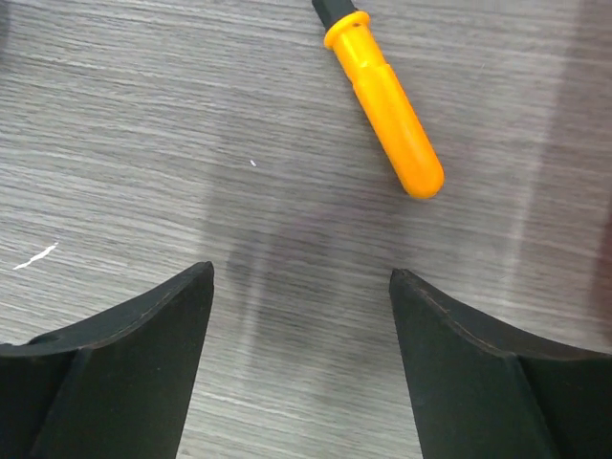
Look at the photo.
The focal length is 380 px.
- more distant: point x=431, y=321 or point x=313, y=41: point x=313, y=41
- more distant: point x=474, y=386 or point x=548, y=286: point x=548, y=286
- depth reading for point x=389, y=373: 15.7 cm
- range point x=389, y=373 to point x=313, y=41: 14.2 cm
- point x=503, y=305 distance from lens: 15.0 cm
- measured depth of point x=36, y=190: 17.2 cm
